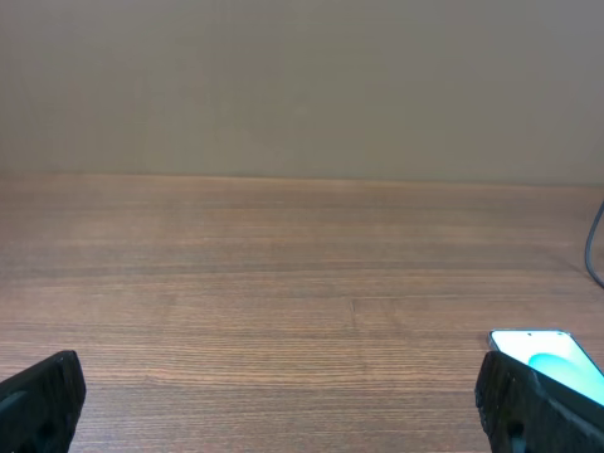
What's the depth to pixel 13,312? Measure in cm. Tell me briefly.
The camera is 34.8 cm from pixel 13,312.
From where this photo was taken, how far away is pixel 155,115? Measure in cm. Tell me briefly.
Around 58.3 cm.
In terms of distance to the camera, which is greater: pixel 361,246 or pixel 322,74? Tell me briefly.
My answer is pixel 322,74.
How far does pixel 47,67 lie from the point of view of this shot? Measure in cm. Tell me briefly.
Roughly 54.2 cm from the viewpoint.
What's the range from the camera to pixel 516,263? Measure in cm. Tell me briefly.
It's about 46.1 cm away.
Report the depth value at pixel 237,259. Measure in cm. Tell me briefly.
I'd say 43.8 cm.
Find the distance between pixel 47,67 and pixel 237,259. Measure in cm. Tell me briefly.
Approximately 39.2 cm.
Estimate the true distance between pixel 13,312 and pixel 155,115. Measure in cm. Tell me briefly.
Roughly 33.8 cm.
